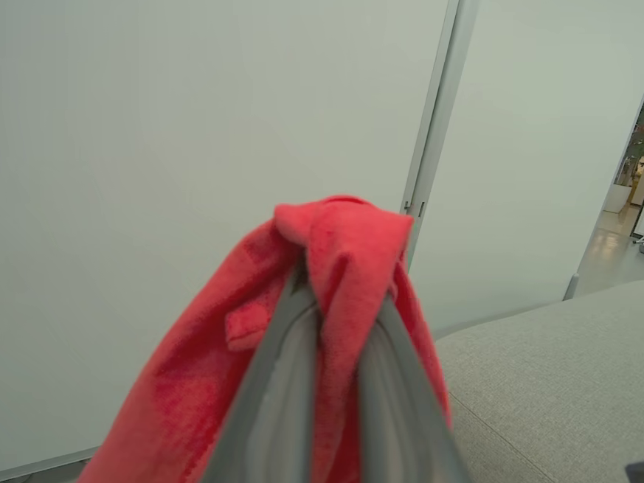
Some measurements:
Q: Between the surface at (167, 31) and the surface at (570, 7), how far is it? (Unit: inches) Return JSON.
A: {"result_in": 35.9}
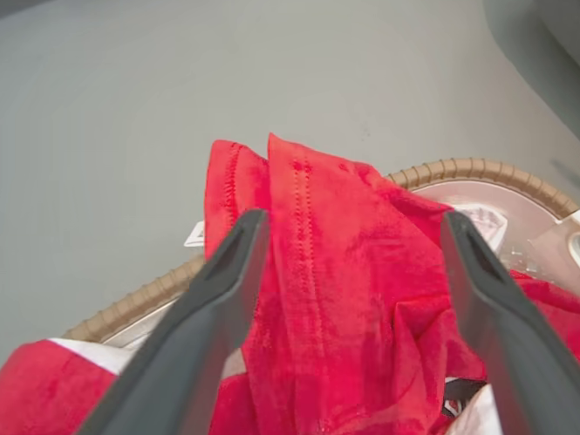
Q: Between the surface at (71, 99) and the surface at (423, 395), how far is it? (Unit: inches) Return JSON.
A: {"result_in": 15.2}
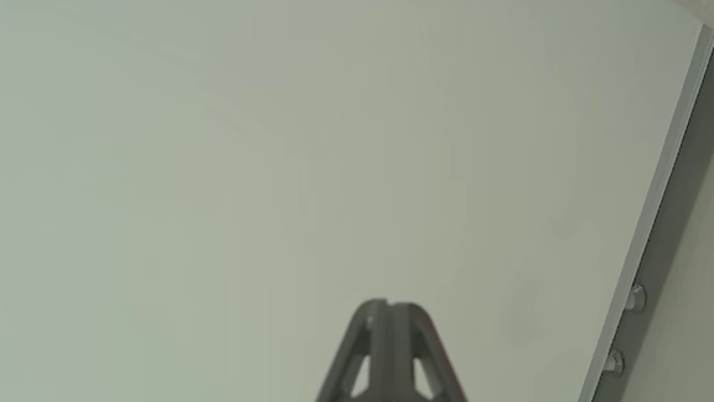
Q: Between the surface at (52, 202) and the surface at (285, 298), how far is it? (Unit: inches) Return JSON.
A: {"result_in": 10.5}
